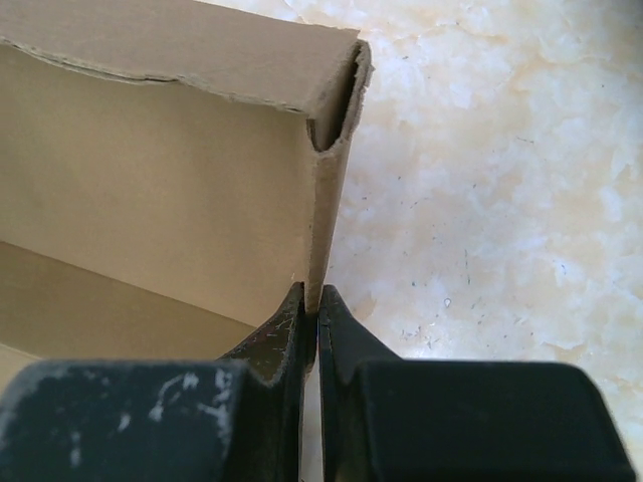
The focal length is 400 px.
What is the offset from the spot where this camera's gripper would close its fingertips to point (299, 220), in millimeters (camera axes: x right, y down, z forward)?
(-6, -31, 29)

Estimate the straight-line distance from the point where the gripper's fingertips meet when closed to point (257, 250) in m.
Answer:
0.057

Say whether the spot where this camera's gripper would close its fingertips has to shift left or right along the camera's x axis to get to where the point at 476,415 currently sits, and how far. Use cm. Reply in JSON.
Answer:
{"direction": "right", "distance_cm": 1.6}

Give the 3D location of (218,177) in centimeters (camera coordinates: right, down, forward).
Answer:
(-4.5, -2.9, 17.2)

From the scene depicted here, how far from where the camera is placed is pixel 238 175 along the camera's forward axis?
0.169 meters

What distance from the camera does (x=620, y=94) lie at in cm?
27.7

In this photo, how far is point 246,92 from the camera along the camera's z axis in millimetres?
85

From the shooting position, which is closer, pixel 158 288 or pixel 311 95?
pixel 311 95

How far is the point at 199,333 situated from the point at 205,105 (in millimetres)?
138

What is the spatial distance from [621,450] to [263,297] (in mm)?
197

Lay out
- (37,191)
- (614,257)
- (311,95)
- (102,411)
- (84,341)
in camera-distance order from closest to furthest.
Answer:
(102,411)
(311,95)
(37,191)
(84,341)
(614,257)

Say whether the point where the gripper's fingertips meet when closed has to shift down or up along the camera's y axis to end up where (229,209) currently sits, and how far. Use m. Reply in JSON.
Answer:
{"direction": "up", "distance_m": 0.036}

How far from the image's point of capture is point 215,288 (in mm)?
223

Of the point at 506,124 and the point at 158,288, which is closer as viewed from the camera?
the point at 158,288

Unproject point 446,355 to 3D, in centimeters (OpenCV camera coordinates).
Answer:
(8.5, 7.6, 26.8)

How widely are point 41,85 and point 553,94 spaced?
0.309 meters

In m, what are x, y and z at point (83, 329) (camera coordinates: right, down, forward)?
(-0.138, 0.050, 0.227)

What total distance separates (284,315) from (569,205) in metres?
0.250

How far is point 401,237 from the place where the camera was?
27.6cm

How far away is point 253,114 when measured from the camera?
15.0cm

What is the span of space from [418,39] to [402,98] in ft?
0.155

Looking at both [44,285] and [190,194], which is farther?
[44,285]

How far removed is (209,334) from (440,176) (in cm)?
18.8

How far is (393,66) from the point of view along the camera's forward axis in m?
0.287

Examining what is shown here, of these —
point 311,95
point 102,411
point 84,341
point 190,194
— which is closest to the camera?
point 102,411

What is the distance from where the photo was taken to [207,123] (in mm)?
156

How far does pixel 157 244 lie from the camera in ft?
0.687
